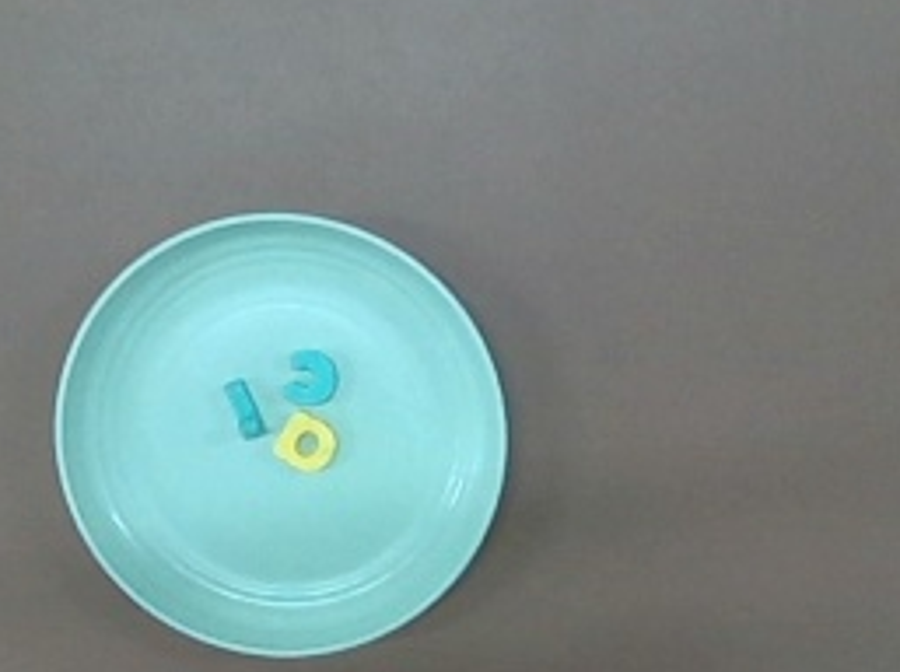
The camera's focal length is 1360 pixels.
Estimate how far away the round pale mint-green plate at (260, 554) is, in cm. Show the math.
Actual span ≈ 19.7 cm
Edges: (57, 435), (506, 435)
Span in the image = 506 - 57 = 449 px
Distance = focal length · actual span / span in the image = 1360 · 19.7 / 449 = 59.7 cm
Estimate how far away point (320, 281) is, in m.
0.596
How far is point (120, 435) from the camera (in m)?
0.608
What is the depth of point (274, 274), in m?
0.594
